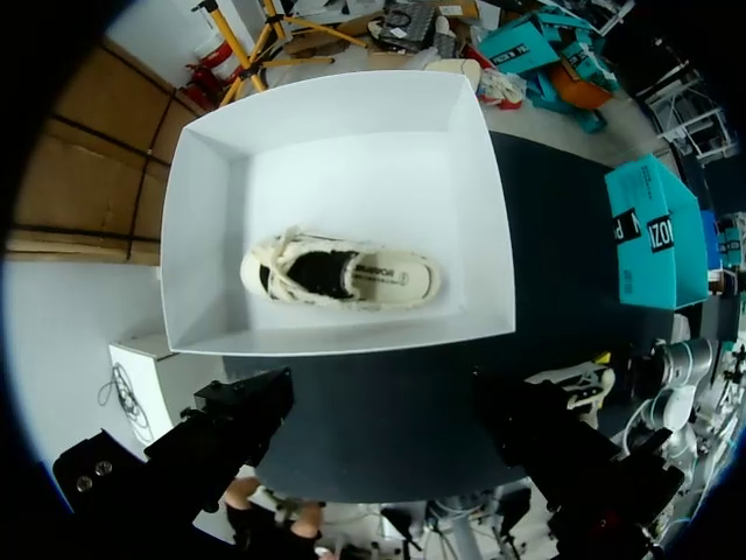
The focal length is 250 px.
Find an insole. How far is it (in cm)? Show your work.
Pixel: (387, 279)
Endpoints: (391, 254), (391, 302)
Span in the image = 302 - 254 = 48 px
Actual span ≈ 6.1 cm
Distance = focal length * actual span / span in the image = 250 * 6.1 / 48 = 31.8 cm
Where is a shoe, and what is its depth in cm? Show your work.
Pixel: (296, 267)
Endpoints: (333, 307), (347, 241)
Span in the image = sqrt((347 - 333)^2 + (307 - 241)^2) = 67 px
Actual span ≈ 6.9 cm
Distance = focal length * actual span / span in the image = 250 * 6.9 / 67 = 25.7 cm
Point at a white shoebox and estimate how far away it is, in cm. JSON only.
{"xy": [379, 158], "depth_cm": 33.5}
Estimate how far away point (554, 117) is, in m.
1.07
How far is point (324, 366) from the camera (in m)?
0.34
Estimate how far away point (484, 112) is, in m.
1.08
